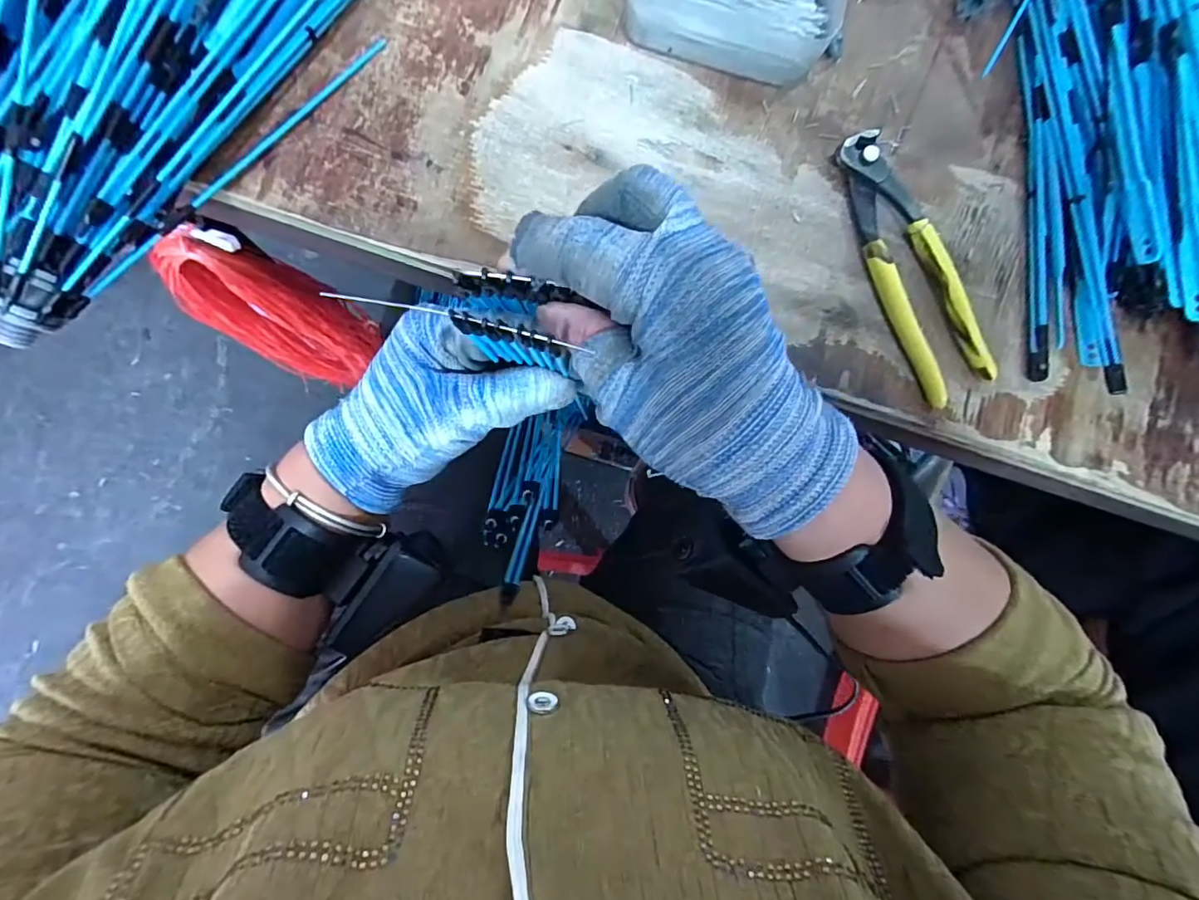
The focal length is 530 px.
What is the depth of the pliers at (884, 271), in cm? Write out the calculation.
Edge pixels: (862, 131), (983, 379)
True size across the view ≈ 16.7 cm
Size in the image = sqrt((983 - 862)^2 + (379 - 131)^2) = 276 px
Distance = focal length * true size / size in the image = 530 * 16.7 / 276 = 32.1 cm
